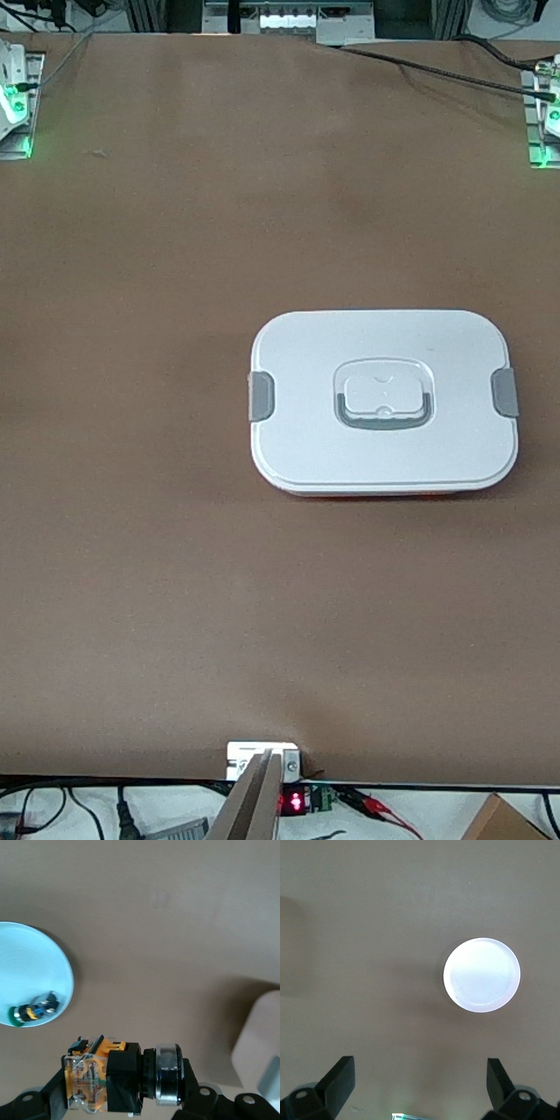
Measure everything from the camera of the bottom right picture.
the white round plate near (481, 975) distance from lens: 55.5 cm
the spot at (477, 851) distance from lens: 50.0 cm
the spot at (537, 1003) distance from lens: 55.3 cm
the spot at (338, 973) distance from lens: 60.9 cm
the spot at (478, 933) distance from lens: 53.7 cm
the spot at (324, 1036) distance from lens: 65.6 cm
